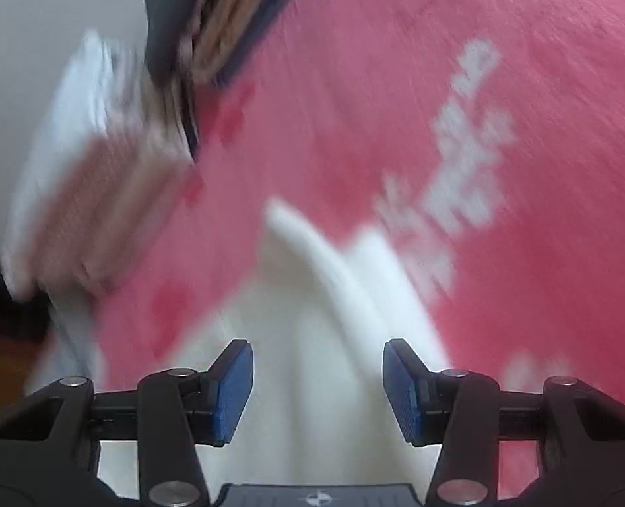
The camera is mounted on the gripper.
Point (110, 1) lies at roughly 120 centimetres from the camera.
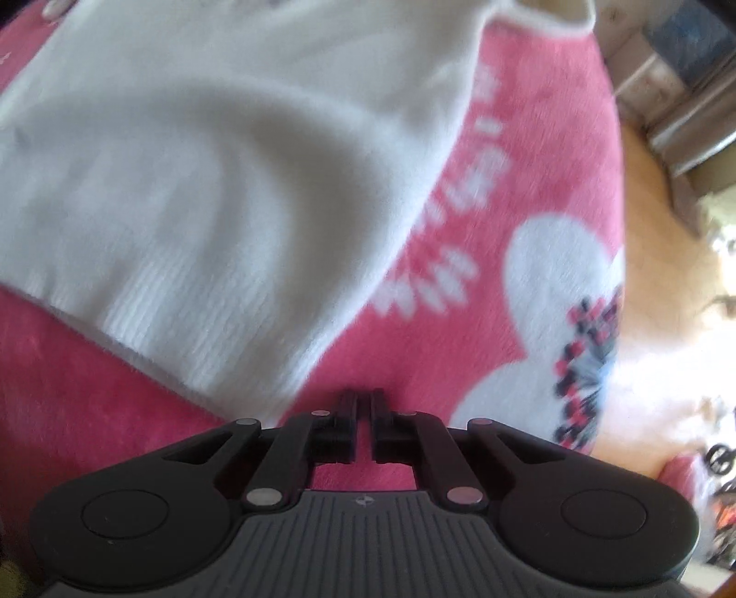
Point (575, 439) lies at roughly 20 centimetres from the camera.
